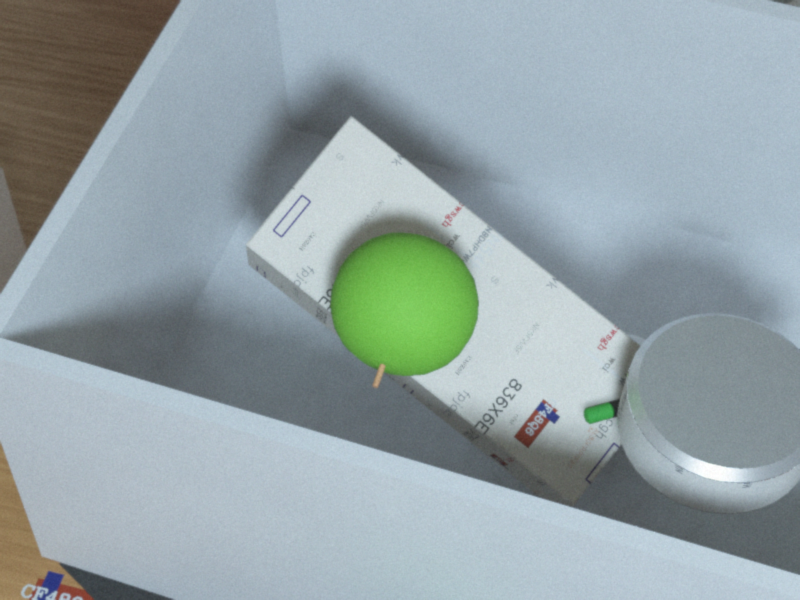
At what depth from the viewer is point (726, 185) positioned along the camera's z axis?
40.02 inches

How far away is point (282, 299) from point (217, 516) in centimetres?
20.7

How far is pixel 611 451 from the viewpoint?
2.895 ft

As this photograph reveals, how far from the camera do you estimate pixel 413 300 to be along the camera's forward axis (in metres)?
0.822

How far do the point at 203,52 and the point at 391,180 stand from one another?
12.8cm

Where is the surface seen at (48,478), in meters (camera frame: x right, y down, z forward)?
(-0.156, 0.079, 0.884)

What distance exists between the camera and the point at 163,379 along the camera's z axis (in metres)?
1.009

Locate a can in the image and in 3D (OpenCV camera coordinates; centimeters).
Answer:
(714, 413), at (13.2, 4.8, 83.5)

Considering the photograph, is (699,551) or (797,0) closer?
(699,551)

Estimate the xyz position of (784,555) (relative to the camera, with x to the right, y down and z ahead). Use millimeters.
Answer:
(181, 120, 935)

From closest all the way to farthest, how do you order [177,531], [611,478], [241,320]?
1. [177,531]
2. [611,478]
3. [241,320]

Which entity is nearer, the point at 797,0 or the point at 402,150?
the point at 797,0

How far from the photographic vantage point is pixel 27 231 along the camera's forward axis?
2162 millimetres

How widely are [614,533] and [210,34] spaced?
34.3 centimetres

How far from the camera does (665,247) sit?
1.049m

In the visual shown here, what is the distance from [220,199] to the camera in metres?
1.031

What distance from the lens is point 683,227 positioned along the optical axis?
1.054m

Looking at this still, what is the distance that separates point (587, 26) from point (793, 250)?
0.565ft
